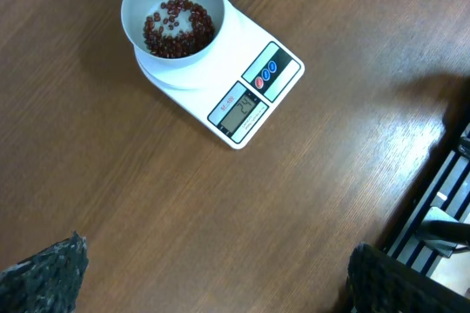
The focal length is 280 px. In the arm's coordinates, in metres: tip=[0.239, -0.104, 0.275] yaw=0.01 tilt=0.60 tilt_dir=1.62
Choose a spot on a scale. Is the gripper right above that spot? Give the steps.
Scale: pixel (252, 87)
Spot straight below the gripper: (227, 211)
Gap right in the picture ≈ 0.034 m
Gap up in the picture ≈ 0.166 m
Picture right, in the arm's axes = (cos(yaw), sin(yaw)) = (cos(0.01), sin(0.01)) = (1.000, 0.010)
Picture up, in the arm's axes = (-sin(yaw), cos(yaw)) = (-0.010, 1.000)
Move = gap right · picture right + gap up · picture up = 0.034 · (1.000, 0.010) + 0.166 · (-0.010, 1.000) = (0.032, 0.166) m
Target = tip + move = (0.239, -0.104) + (0.032, 0.166) = (0.271, 0.062) m
Distance to move = √(0.032² + 0.166²) = 0.169 m
Lined up (within 0.02 m)? 0.169 ≥ 0.02, so no
